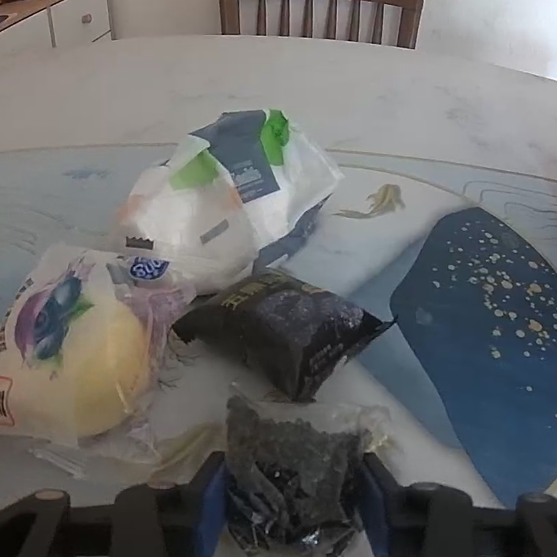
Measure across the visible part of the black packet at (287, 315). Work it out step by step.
True size ≈ 3.7 cm
Edges: (258, 371), (305, 283)
Size in pixels = sqrt((305 - 258)^2 + (371 - 283)^2) = 100 px
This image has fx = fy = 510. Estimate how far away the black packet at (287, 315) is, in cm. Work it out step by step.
Depth = focal length * true size / size in pixels = 510 * 3.7 / 100 = 18.9 cm
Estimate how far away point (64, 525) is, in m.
0.078
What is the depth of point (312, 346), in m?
0.172
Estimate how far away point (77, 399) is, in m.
0.153
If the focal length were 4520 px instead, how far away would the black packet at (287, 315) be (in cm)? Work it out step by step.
Depth = focal length * true size / size in pixels = 4520 * 3.7 / 100 = 167.2 cm
